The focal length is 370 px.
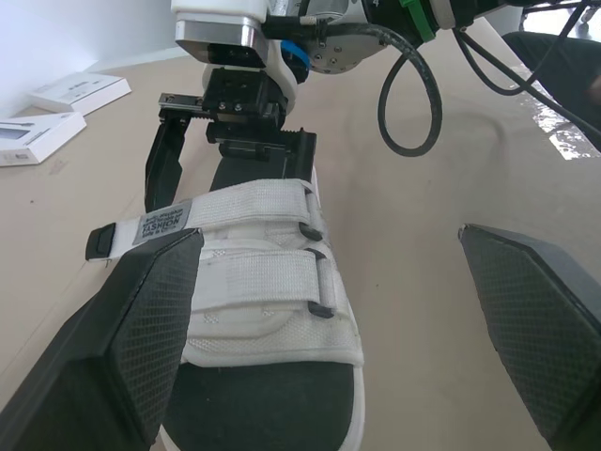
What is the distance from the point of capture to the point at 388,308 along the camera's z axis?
7.78 inches

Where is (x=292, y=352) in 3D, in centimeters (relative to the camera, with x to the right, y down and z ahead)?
(-0.4, 5.6, 15.6)

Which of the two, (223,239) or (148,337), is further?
(223,239)

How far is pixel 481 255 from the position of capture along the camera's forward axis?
0.091 m

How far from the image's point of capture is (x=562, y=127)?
0.306m

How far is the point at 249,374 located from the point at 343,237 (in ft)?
0.384

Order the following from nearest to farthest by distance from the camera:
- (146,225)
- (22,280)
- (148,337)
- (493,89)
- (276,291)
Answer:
(148,337) → (276,291) → (146,225) → (22,280) → (493,89)

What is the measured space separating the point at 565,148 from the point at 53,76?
2.617 feet

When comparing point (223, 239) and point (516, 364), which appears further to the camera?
point (223, 239)

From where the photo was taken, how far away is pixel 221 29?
0.588 ft

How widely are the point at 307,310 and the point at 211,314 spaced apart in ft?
0.137

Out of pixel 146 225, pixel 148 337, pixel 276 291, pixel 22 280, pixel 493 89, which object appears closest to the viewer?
pixel 148 337

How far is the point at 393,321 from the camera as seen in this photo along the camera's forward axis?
190 mm

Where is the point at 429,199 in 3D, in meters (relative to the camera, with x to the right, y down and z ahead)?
(0.090, -0.015, 0.264)

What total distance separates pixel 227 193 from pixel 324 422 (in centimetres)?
12.0

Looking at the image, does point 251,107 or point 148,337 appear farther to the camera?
point 251,107

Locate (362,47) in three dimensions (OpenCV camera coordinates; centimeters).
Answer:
(3.8, -11.4, 24.2)

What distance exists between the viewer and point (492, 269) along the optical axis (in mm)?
85

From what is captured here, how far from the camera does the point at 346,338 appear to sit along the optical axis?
16.1cm

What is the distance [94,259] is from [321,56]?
20.0 centimetres

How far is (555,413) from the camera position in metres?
0.065

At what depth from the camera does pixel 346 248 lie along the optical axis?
0.787 ft

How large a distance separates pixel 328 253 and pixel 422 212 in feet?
0.322
